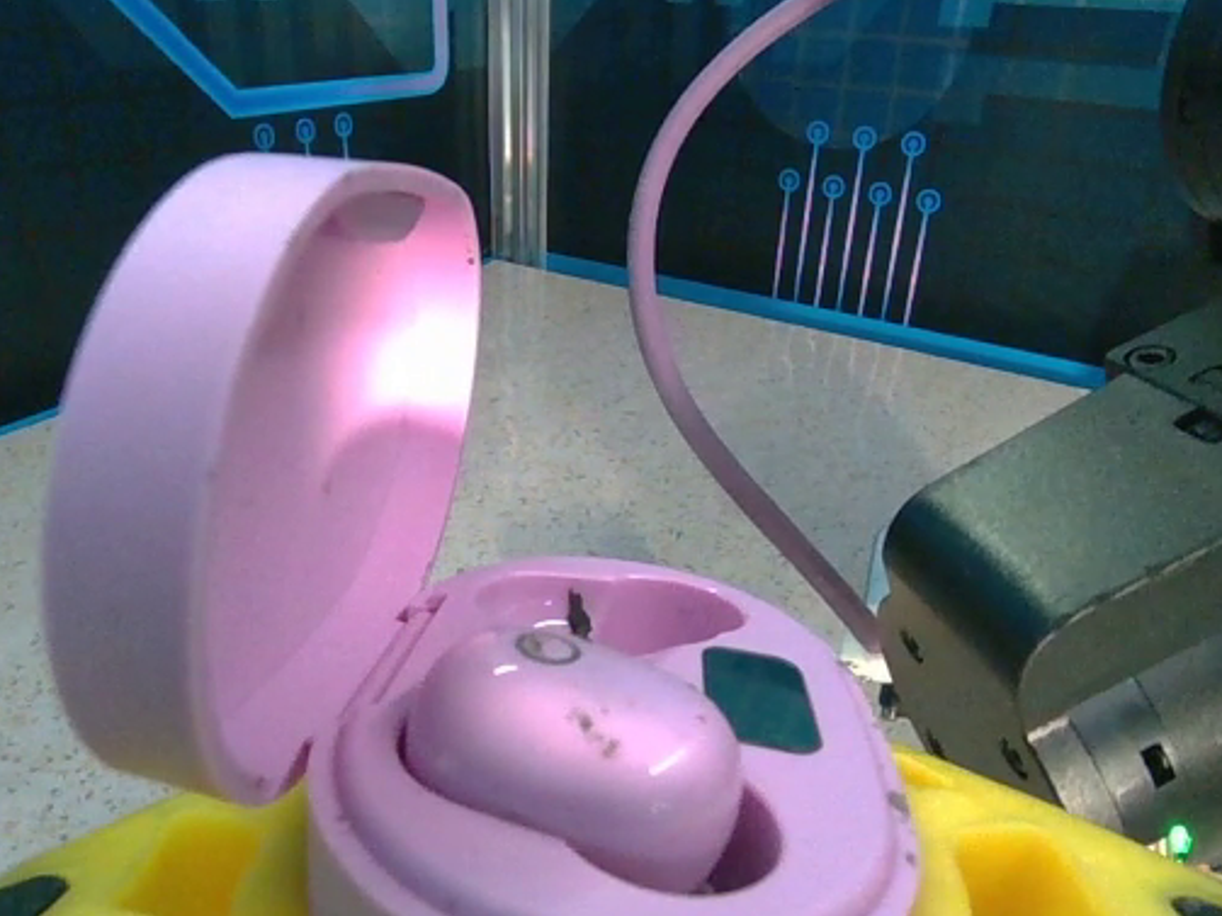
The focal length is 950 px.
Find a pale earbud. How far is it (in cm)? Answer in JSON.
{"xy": [542, 730], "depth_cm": 5.3}
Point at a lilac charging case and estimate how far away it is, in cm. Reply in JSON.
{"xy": [268, 402], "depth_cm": 6.7}
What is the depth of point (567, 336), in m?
0.67
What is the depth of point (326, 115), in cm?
68.6
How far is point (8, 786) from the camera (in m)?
0.29
